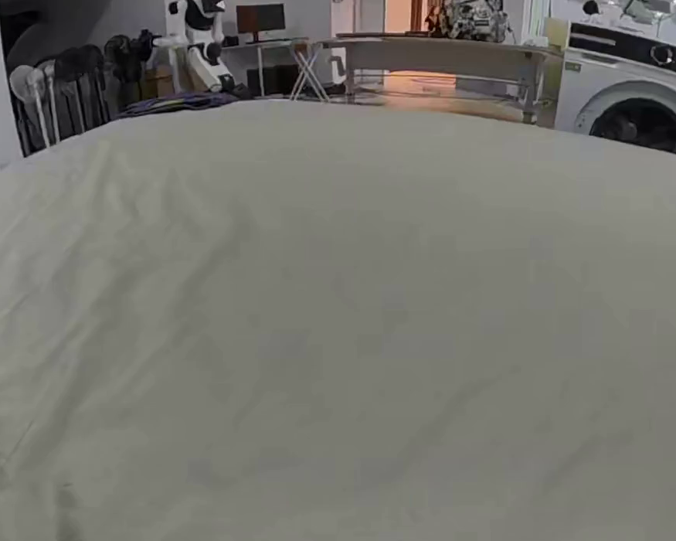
How much more depth does the point at (412,244) have than the point at (633,362) in cm? Just the number. 13.3
Which is further into the scene, the point at (113,422) or the point at (190,50)? point at (190,50)
Range to the point at (491,216) in cm? Just the number. 39.8
How far is it from the point at (164,420) over to the point at (412,244) in cm? Just the number. 22.7
I'd like to know which is nearer the camera: the point at (164,420) or the point at (613,206). point at (164,420)
